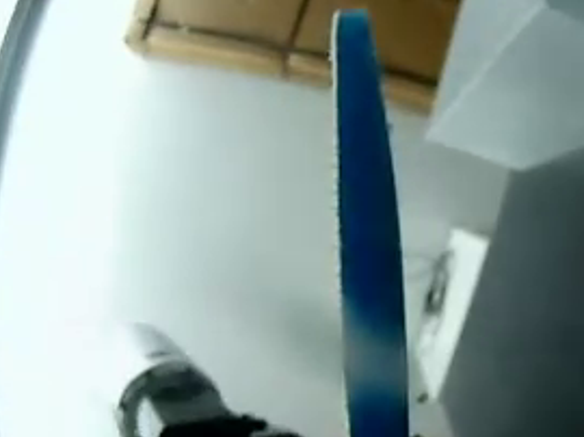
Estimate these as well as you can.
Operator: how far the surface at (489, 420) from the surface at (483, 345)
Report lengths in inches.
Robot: about 4.6 in
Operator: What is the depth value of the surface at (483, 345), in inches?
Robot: about 20.6 in
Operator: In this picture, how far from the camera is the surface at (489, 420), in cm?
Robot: about 43.1 cm
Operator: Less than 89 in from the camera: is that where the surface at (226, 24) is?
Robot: yes
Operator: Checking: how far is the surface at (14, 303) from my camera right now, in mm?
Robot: about 1778 mm
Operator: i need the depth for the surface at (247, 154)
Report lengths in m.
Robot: about 1.530 m
